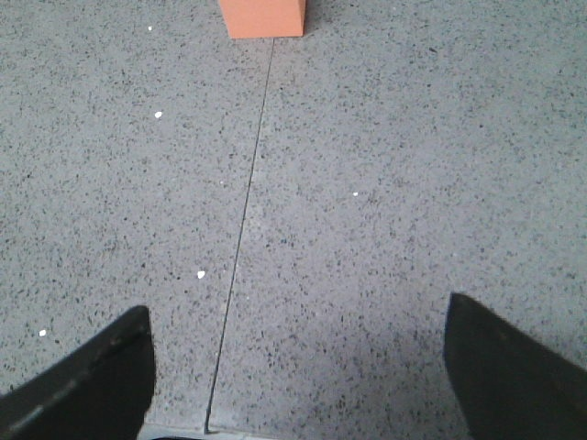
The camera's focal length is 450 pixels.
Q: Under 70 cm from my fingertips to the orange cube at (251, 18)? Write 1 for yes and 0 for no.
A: 1
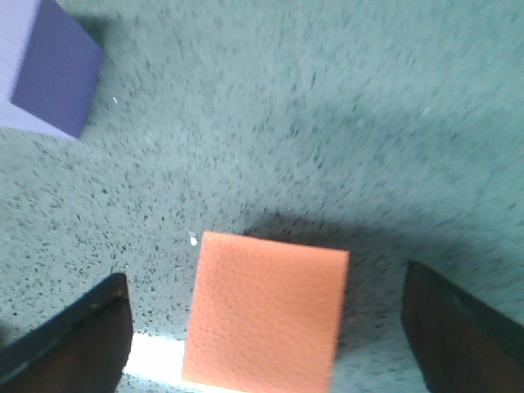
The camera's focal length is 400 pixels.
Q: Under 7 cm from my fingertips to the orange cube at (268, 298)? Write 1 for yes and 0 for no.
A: 1
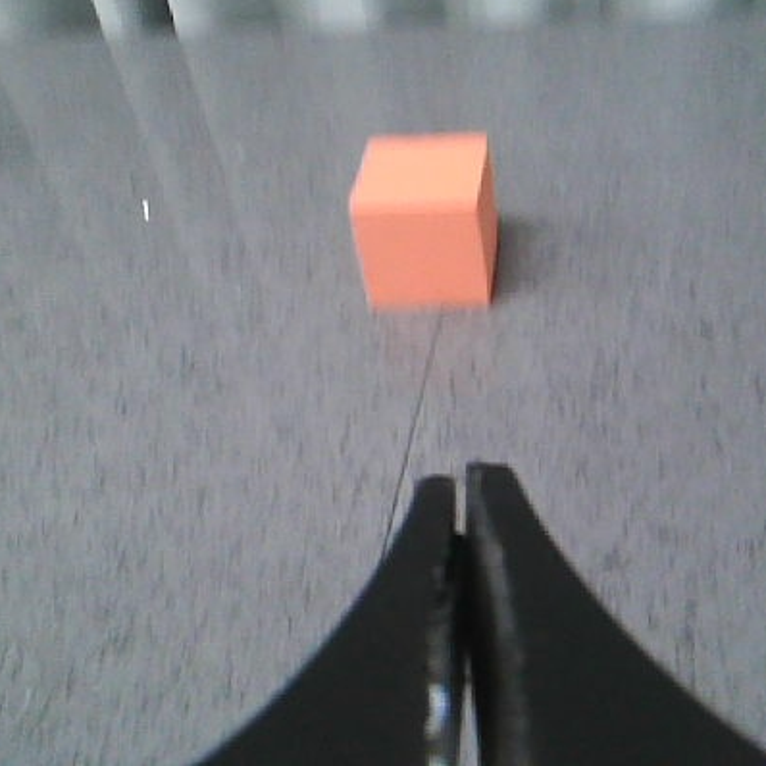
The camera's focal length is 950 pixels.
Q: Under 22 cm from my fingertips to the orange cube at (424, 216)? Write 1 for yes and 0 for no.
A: 0
